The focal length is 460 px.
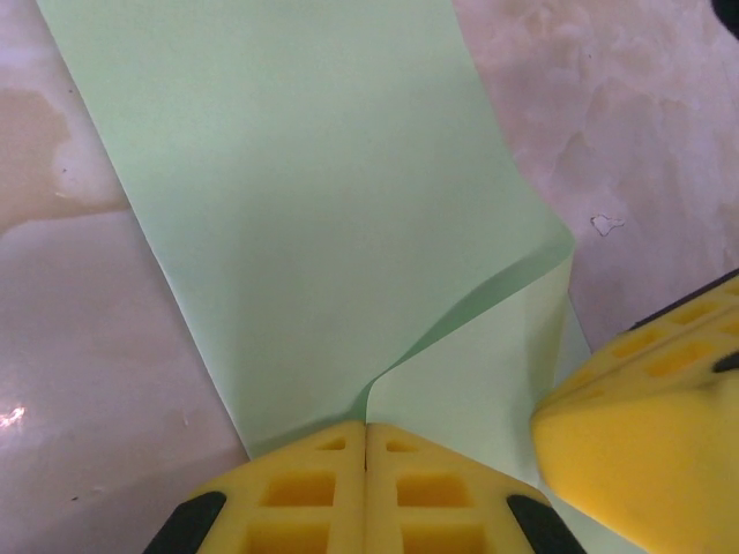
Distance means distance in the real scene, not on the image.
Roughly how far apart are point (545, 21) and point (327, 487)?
153 mm

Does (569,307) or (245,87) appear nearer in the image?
(245,87)

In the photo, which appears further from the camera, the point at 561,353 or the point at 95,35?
the point at 561,353

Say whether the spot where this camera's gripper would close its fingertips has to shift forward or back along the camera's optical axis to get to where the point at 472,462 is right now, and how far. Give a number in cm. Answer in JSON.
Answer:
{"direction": "back", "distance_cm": 2.0}

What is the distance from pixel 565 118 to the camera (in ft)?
0.471

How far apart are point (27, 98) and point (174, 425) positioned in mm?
62

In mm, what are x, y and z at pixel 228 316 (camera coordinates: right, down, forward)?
(-26, 7, 88)

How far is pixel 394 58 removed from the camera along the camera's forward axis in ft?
0.377

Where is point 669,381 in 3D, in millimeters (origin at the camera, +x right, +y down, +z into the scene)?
(48, 16, 70)

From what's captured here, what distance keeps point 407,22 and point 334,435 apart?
0.341 feet

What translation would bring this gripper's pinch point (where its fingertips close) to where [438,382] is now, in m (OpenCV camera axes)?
(0.017, -0.010, 0.014)

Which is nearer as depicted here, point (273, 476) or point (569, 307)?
point (273, 476)

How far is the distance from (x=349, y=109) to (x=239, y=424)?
0.074m

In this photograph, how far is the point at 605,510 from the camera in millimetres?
77

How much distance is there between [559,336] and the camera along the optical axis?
0.423 ft

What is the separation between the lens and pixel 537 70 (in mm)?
140

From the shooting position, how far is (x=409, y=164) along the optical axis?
113mm

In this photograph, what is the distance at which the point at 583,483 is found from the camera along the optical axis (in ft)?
0.263

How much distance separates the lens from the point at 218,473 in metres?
0.083

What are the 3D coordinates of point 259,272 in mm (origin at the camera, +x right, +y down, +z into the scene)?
(-21, -2, 92)

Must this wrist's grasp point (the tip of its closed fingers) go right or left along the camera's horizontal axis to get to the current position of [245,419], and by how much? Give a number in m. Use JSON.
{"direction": "left", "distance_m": 0.023}

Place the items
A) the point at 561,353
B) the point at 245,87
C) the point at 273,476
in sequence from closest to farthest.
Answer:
1. the point at 273,476
2. the point at 245,87
3. the point at 561,353

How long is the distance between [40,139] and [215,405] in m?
0.056

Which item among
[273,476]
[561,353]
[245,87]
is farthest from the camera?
[561,353]

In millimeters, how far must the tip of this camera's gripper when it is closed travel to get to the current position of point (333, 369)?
17

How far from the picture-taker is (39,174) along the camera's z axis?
0.076m
